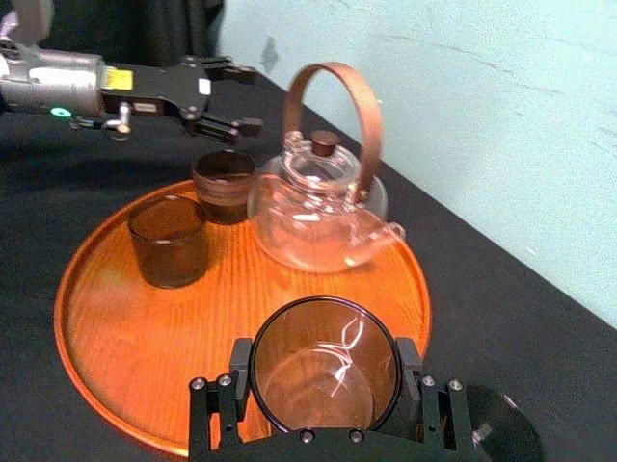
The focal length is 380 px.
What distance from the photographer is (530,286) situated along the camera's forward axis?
400 millimetres

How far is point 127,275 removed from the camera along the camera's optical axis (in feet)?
1.16

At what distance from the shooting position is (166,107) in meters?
0.36

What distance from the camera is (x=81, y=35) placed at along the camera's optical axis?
835 millimetres

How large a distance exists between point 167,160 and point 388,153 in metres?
0.32

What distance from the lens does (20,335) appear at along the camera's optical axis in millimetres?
300

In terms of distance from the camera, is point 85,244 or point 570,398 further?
point 85,244

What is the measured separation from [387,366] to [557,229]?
1.052ft

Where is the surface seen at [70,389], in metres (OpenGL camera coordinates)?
(-0.173, -0.110, -0.271)

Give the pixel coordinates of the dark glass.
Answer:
(323,375)

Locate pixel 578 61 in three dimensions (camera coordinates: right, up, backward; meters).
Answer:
(0.244, 0.161, -0.343)

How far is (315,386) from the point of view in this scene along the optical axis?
0.19 meters

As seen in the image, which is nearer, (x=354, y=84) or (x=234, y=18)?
(x=354, y=84)

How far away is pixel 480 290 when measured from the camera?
15.34 inches

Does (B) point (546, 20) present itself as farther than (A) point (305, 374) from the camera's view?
Yes

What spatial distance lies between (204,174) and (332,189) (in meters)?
0.16

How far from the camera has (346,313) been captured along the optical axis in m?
0.19

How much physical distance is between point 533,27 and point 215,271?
39.0 cm
